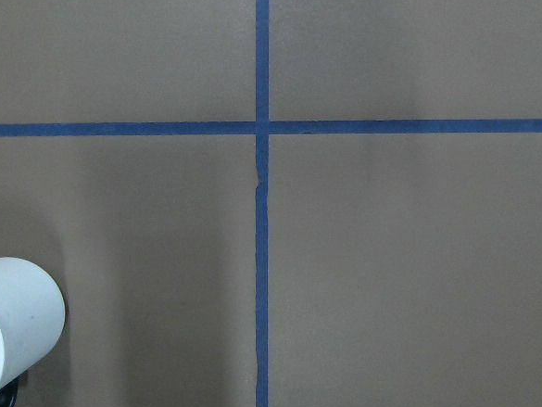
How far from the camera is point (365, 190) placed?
32.9 centimetres

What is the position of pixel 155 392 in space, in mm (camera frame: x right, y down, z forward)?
(-94, 154, 345)

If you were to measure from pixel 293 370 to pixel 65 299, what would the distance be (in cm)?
19.3

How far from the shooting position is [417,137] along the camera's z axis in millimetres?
325

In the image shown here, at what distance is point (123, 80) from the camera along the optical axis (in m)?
0.334

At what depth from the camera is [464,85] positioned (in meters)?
0.322

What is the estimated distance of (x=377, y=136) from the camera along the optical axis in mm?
327

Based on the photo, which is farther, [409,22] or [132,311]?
[132,311]

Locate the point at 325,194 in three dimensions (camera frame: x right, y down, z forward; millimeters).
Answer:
(42, -7, 331)

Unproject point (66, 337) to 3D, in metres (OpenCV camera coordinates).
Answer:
(-0.167, 0.109, 0.348)

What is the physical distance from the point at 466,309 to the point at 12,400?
35.7cm

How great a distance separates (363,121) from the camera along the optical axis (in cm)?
32.7

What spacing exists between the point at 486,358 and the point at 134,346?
27.8 cm

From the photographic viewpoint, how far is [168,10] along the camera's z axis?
330mm

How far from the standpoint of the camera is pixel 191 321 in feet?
1.120

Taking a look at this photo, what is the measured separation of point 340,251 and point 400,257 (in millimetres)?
46

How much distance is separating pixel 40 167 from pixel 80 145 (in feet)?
0.123

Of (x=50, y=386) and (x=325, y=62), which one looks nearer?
(x=325, y=62)

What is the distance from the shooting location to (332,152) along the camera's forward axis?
12.95 inches

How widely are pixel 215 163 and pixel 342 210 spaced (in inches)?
4.14
